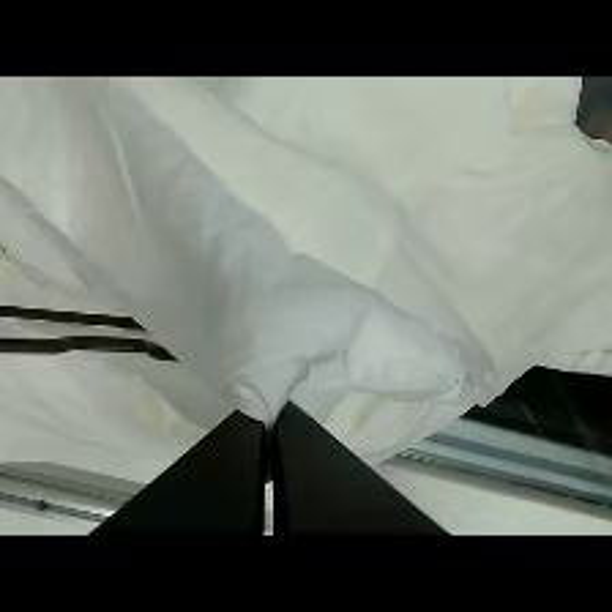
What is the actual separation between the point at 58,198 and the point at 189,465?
23.7 centimetres

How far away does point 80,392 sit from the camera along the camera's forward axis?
1.368ft

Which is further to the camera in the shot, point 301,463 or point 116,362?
point 116,362

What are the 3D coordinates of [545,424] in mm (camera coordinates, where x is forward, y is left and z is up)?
(429, -191, -58)

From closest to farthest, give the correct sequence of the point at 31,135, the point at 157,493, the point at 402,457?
the point at 157,493, the point at 31,135, the point at 402,457

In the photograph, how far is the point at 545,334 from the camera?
0.36 metres

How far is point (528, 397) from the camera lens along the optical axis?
0.42 metres

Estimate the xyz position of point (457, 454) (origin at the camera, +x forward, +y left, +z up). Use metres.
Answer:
(0.439, -0.135, -0.081)

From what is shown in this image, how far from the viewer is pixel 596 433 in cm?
42.7

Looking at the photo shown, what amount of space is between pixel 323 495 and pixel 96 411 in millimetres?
336

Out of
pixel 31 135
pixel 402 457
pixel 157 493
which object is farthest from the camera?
pixel 402 457

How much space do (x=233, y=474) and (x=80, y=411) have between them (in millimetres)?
328

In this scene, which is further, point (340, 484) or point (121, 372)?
point (121, 372)

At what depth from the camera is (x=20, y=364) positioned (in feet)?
1.34

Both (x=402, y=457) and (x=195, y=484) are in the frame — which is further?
(x=402, y=457)

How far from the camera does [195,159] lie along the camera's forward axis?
0.29 metres

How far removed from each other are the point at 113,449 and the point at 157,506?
347mm

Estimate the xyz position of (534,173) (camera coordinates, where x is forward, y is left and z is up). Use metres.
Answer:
(0.343, -0.147, 0.091)

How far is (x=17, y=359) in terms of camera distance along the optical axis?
0.41 meters

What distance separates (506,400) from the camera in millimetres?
422

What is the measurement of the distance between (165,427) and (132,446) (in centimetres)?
2.9

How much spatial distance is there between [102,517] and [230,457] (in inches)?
14.74

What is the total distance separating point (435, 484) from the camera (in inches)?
17.63
